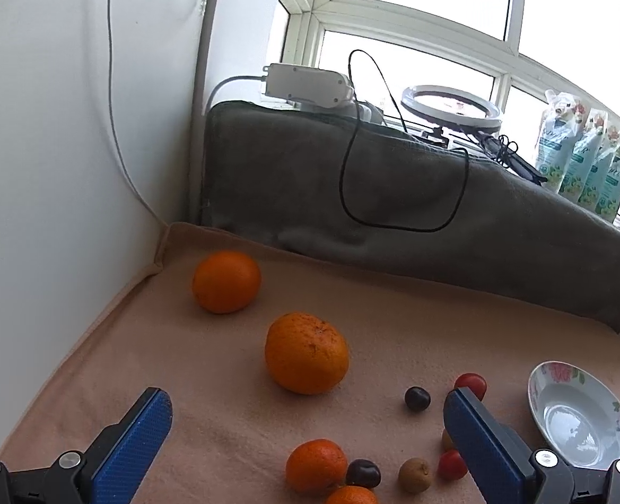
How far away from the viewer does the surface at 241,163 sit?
roughly 413 millimetres
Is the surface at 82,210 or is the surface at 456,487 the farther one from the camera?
the surface at 82,210
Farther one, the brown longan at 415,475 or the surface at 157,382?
the surface at 157,382
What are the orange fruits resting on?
A brownish-pink cloth
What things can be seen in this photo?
Several orange fruits, some small dark, red and brown round fruits, a white dish, cables, a ring-shaped device, plastic packages and two gripper fingers are in view.
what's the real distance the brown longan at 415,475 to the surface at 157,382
roughly 216 millimetres
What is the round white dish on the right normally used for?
Holding or serving food
